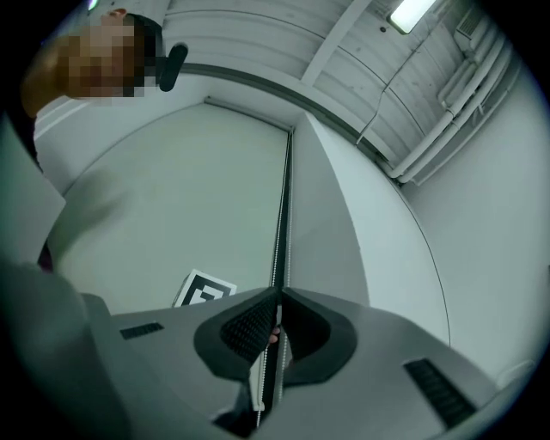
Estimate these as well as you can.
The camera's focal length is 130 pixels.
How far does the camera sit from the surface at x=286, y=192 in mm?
About 525 mm.
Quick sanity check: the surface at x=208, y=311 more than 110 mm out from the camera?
No.
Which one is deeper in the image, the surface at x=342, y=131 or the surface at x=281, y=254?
The surface at x=342, y=131.
